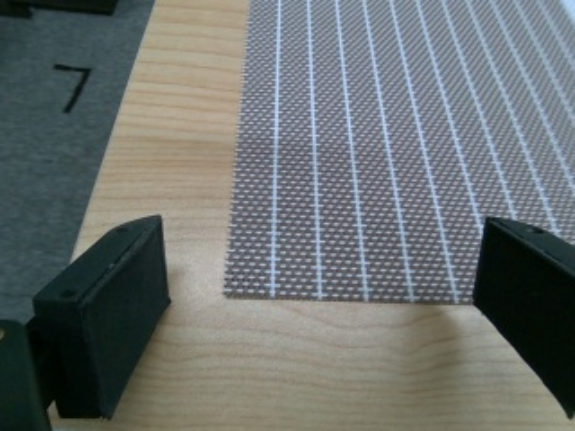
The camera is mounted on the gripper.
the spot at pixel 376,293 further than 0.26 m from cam no
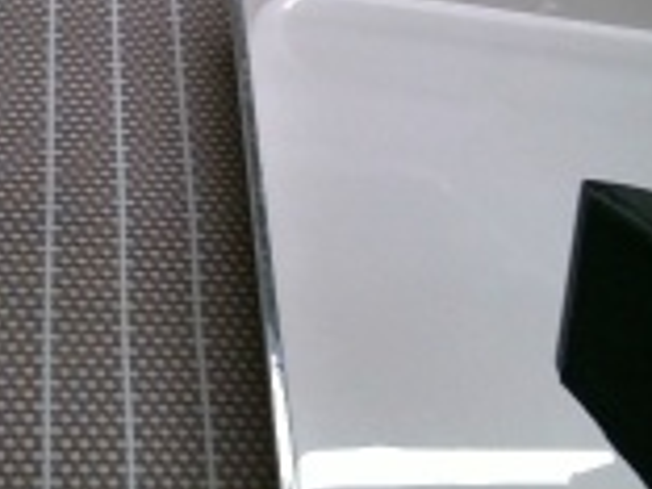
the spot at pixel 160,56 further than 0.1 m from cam yes
